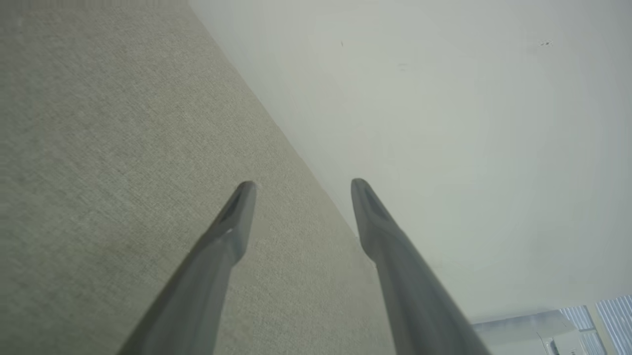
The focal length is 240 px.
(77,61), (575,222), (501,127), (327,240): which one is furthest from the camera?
(575,222)

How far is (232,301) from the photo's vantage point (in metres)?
0.203

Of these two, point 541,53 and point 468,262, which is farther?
point 468,262

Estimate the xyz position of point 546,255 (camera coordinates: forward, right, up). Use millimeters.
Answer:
(823, 834, -312)

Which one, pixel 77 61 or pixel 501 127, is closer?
pixel 77 61

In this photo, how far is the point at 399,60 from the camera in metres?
0.525

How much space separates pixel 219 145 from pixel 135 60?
0.349ft

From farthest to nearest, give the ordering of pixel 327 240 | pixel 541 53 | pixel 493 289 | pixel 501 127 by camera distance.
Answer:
pixel 493 289, pixel 501 127, pixel 541 53, pixel 327 240

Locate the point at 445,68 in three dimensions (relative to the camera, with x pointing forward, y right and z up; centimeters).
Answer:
(52.7, 29.0, 22.4)

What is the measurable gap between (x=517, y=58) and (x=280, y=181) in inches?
22.63

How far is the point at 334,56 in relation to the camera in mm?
528

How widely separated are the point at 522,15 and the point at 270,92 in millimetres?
553

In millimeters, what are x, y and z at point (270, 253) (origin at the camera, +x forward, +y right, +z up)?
(267, -48, -93)

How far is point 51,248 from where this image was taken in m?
0.121

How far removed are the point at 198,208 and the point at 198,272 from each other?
0.515 feet

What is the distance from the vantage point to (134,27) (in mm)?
226

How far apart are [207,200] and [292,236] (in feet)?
0.435

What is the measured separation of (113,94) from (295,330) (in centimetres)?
27.8

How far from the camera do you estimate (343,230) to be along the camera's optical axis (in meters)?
0.509

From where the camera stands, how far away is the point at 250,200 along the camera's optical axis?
10.0 cm

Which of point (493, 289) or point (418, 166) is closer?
point (418, 166)

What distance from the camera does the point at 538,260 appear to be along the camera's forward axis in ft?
2.759

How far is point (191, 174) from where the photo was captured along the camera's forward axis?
216mm
